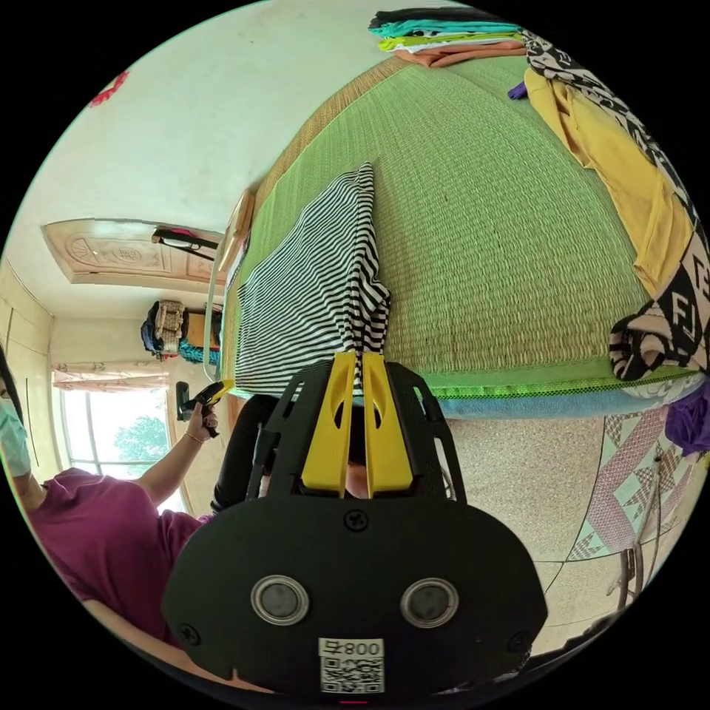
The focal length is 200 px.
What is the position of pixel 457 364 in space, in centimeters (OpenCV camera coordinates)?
(9.2, 0.2, 17.7)

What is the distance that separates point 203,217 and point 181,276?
44.58 inches

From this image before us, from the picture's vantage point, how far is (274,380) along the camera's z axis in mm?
444

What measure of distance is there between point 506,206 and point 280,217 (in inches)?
25.36

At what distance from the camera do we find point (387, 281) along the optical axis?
0.244m

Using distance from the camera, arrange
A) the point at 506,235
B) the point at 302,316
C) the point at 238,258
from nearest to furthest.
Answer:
the point at 506,235 < the point at 302,316 < the point at 238,258

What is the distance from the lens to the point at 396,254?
236mm

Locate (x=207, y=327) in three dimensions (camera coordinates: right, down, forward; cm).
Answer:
(-94.8, -21.7, 109.3)

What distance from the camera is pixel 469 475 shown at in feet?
2.166

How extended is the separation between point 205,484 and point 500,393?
424.8 cm

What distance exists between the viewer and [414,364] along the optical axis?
21.1 cm

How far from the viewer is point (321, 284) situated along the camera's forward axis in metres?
0.326

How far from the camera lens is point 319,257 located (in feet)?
1.119

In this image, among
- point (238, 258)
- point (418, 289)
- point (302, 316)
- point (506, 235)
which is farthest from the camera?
point (238, 258)

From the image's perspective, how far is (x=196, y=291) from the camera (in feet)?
6.272

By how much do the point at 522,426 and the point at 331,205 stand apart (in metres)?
0.814

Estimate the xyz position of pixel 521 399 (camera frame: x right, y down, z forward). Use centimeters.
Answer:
(13.7, 3.1, 14.0)

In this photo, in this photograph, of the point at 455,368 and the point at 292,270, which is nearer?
the point at 455,368

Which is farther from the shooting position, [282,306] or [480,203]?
[282,306]

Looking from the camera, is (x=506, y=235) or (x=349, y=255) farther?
(x=349, y=255)

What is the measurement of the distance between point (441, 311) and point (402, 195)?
184 millimetres

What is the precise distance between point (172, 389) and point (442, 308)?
12.055ft

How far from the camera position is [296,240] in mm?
427
